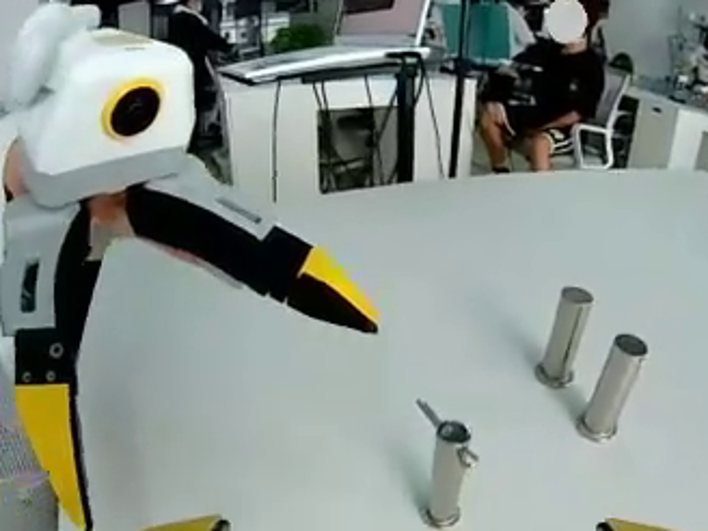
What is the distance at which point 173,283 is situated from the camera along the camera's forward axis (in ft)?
1.30

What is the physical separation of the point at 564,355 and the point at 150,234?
245 mm

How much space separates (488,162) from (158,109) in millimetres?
2264

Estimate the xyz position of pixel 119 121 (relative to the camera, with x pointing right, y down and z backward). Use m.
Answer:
(-0.090, -0.058, -0.155)

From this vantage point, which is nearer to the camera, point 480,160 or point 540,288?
point 540,288

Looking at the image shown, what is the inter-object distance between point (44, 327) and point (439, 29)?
2.11 meters

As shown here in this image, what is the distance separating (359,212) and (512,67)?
1475mm

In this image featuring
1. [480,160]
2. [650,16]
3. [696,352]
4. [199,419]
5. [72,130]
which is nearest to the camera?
[72,130]

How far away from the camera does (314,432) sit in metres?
0.24

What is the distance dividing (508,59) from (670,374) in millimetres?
1675

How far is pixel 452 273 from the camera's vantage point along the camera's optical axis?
0.40 m

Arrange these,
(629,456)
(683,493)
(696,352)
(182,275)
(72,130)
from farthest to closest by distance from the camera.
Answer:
(182,275), (696,352), (629,456), (683,493), (72,130)

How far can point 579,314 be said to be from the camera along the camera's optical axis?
0.788ft

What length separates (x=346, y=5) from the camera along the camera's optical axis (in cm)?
81.9

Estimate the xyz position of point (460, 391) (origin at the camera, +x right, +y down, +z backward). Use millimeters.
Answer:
(65, 77, -267)

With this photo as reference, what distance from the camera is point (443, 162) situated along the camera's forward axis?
2.09 m

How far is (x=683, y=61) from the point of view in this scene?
368.5cm

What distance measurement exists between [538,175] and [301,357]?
0.52 metres

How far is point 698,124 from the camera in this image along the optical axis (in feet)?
8.48

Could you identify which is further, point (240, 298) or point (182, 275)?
point (182, 275)

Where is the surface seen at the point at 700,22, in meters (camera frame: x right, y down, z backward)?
(3.807, -2.987, -3.577)

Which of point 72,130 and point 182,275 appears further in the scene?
point 182,275

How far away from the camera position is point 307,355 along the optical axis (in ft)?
1.00
